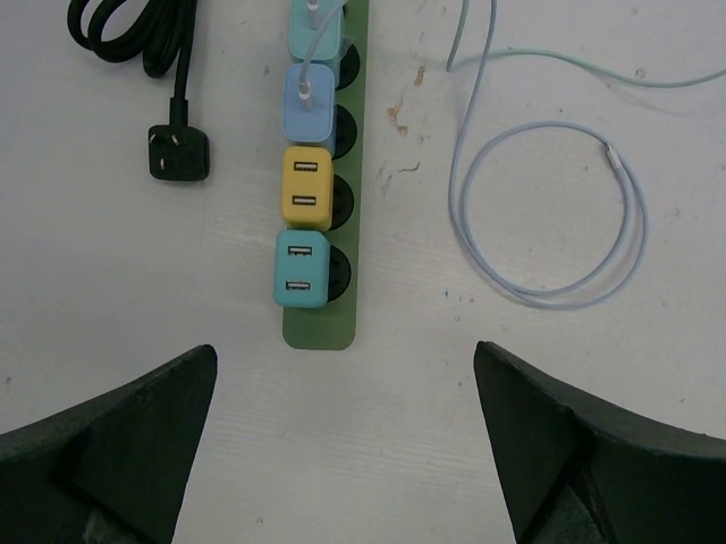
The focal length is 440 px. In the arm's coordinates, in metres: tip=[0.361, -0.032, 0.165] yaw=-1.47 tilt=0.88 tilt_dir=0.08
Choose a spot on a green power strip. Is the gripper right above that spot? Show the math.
Green power strip: at (326, 328)
Spot straight below the gripper: (349, 321)
Gap right in the picture: about -0.015 m
Gap up in the picture: about -0.005 m
Picture right, in the arm's axes = (cos(yaw), sin(yaw)) = (cos(-1.47), sin(-1.47)) = (0.101, -0.995)
Picture up, in the arm's axes = (-sin(yaw), cos(yaw)) = (0.995, 0.101)
Move = gap right * picture right + gap up * picture up = -0.015 * (0.101, -0.995) + (-0.005) * (0.995, 0.101) = (-0.006, 0.014) m
Target = tip + move = (0.361, -0.032) + (-0.006, 0.014) = (0.355, -0.018) m
Distance to move = sqrt((-0.006)^2 + 0.014^2) = 0.015 m
Lined up (within 0.02 m)? 0.015 < 0.02, so yes
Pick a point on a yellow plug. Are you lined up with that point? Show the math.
Yellow plug: at (306, 164)
Spot straight below the gripper: (349, 321)
Gap right in the picture: about -0.022 m
Gap up in the picture: about 0.085 m
Picture right, in the arm's axes = (cos(yaw), sin(yaw)) = (cos(-1.47), sin(-1.47)) = (0.101, -0.995)
Picture up, in the arm's axes = (-sin(yaw), cos(yaw)) = (0.995, 0.101)
Move = gap right * picture right + gap up * picture up = -0.022 * (0.101, -0.995) + 0.085 * (0.995, 0.101) = (0.082, 0.030) m
Target = tip + move = (0.361, -0.032) + (0.082, 0.030) = (0.443, -0.002) m
Distance to move = sqrt(0.082^2 + 0.030^2) = 0.087 m
Lined up (within 0.02 m)? 0.087 >= 0.02, so no
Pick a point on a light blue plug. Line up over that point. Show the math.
Light blue plug: at (303, 249)
Spot straight below the gripper: (349, 321)
Gap right in the picture: about -0.023 m
Gap up in the picture: about 0.040 m
Picture right, in the arm's axes = (cos(yaw), sin(yaw)) = (cos(-1.47), sin(-1.47)) = (0.101, -0.995)
Picture up, in the arm's axes = (-sin(yaw), cos(yaw)) = (0.995, 0.101)
Move = gap right * picture right + gap up * picture up = -0.023 * (0.101, -0.995) + 0.040 * (0.995, 0.101) = (0.037, 0.027) m
Target = tip + move = (0.361, -0.032) + (0.037, 0.027) = (0.398, -0.005) m
Distance to move = sqrt(0.037^2 + 0.027^2) = 0.046 m
Already lined up (within 0.02 m)? 0.046 >= 0.02, so no
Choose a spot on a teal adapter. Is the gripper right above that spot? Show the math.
Teal adapter: at (301, 33)
Spot straight below the gripper: (349, 321)
Gap right in the picture: about -0.026 m
Gap up in the picture: about 0.155 m
Picture right, in the arm's axes = (cos(yaw), sin(yaw)) = (cos(-1.47), sin(-1.47)) = (0.101, -0.995)
Picture up, in the arm's axes = (-sin(yaw), cos(yaw)) = (0.995, 0.101)
Move = gap right * picture right + gap up * picture up = -0.026 * (0.101, -0.995) + 0.155 * (0.995, 0.101) = (0.152, 0.042) m
Target = tip + move = (0.361, -0.032) + (0.152, 0.042) = (0.513, 0.010) m
Distance to move = sqrt(0.152^2 + 0.042^2) = 0.158 m
Lined up (within 0.02 m)? 0.158 >= 0.02, so no
